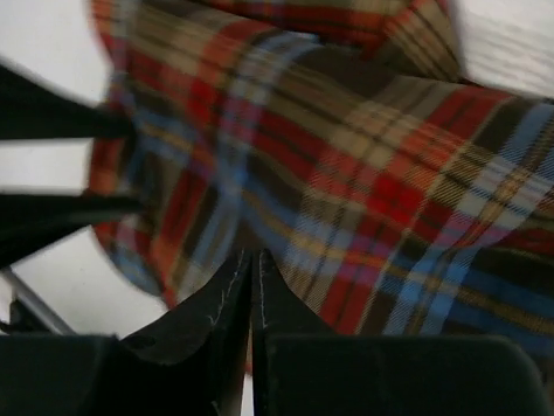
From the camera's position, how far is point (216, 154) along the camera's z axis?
232 millimetres

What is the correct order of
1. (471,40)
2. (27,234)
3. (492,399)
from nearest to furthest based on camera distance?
1. (492,399)
2. (27,234)
3. (471,40)

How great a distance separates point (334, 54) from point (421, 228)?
0.086 m

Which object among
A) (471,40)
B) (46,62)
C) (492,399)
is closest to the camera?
(492,399)

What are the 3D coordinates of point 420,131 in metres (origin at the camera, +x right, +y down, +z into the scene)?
(0.053, -0.028, 0.169)

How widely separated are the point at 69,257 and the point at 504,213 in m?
0.446

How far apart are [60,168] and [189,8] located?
0.280 metres

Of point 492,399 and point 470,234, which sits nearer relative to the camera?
point 492,399

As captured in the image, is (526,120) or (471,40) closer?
(526,120)

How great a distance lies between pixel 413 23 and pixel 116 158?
195 mm

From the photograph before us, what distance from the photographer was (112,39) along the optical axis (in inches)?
11.12

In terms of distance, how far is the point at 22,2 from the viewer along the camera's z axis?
433 millimetres

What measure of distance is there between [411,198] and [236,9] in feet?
0.566

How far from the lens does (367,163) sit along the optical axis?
0.572 ft

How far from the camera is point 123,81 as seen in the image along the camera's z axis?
286 mm

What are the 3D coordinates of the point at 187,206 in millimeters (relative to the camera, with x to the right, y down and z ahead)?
(-50, -1, 256)

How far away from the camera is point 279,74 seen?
0.201m

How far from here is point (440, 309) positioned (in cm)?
18.7

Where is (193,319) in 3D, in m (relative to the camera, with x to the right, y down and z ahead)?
(-0.016, 0.021, 0.088)

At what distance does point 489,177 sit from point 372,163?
0.041 metres

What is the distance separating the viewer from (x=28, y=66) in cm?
45.0

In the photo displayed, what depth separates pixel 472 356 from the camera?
0.034 m
